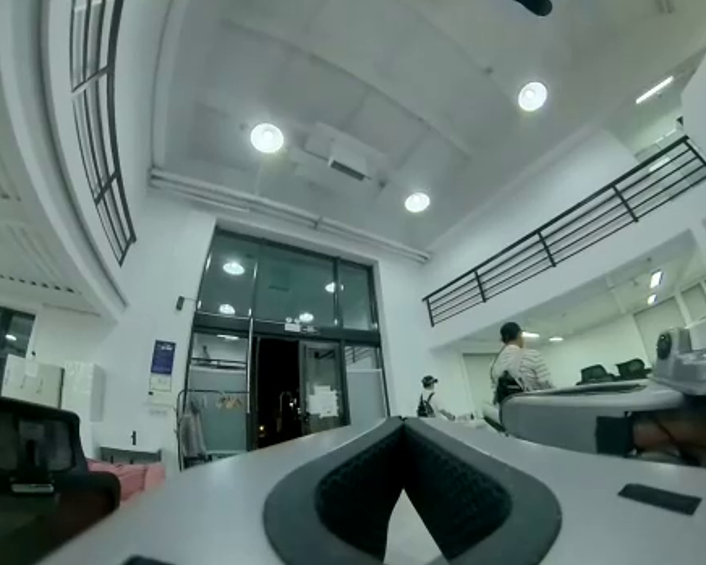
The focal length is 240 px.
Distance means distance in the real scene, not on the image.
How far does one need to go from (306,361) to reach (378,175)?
4415 mm

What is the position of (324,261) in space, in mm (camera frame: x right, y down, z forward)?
(-679, -504, 5901)

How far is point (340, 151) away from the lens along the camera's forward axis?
13.610ft

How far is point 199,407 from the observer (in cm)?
311.1

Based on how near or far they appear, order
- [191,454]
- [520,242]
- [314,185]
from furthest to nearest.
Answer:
[314,185], [520,242], [191,454]

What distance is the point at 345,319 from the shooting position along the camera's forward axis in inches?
214.56

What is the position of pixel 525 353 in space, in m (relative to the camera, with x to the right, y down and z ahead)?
(1.382, 0.572, 1.617)

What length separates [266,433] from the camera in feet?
11.925

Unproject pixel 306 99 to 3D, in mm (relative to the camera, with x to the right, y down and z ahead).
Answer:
(-973, -3425, 4122)

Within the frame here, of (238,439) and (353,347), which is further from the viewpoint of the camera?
(353,347)

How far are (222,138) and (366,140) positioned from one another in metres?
2.949

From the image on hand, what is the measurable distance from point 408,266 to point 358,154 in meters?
3.335

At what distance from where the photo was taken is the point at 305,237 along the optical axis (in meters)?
5.408

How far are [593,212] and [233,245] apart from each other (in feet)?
22.525

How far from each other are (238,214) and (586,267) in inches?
258.89

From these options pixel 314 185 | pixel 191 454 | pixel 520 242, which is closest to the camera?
pixel 191 454

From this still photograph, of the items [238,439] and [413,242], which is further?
[413,242]

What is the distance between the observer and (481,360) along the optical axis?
6463 mm

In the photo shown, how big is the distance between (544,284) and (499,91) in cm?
396.1

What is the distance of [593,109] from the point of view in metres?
3.048

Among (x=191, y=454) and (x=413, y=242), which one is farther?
(x=413, y=242)

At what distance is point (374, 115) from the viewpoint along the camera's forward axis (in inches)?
173.93

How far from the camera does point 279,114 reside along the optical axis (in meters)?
4.329
